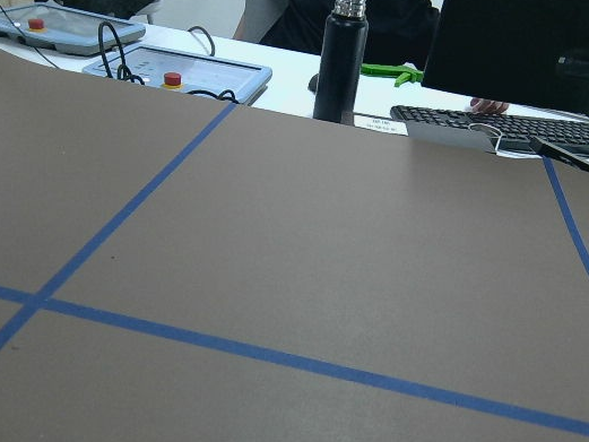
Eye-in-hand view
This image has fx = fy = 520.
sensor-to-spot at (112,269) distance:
14.9 inches
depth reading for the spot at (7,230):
15.8 inches
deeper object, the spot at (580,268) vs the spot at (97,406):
The spot at (580,268)
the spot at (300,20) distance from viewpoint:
50.3 inches
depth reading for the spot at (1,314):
13.1 inches
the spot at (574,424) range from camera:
12.2 inches
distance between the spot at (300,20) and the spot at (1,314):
43.8 inches
